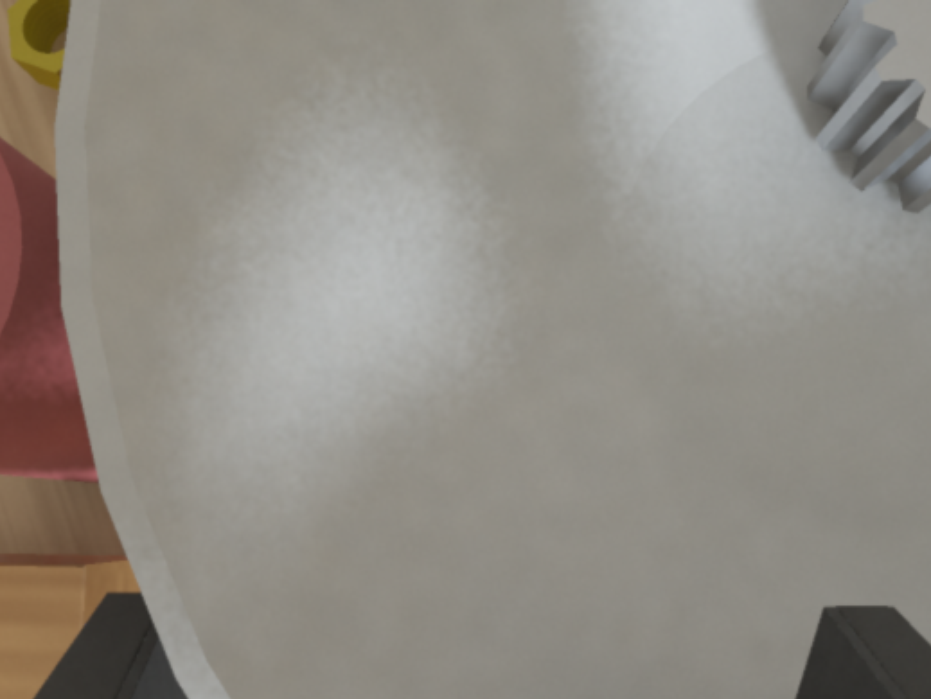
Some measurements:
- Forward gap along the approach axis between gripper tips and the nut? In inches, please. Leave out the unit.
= 3.5
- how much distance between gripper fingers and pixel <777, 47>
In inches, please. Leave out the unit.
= 4.2
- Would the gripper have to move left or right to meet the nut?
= left
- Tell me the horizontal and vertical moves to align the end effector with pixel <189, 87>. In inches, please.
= left: 1.3, up: 2.4
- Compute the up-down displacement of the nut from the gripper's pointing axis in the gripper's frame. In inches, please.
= up: 2.6
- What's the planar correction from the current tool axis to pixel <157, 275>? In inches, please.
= left: 1.4, up: 1.7
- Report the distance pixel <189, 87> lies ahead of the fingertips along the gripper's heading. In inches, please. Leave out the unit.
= 1.1
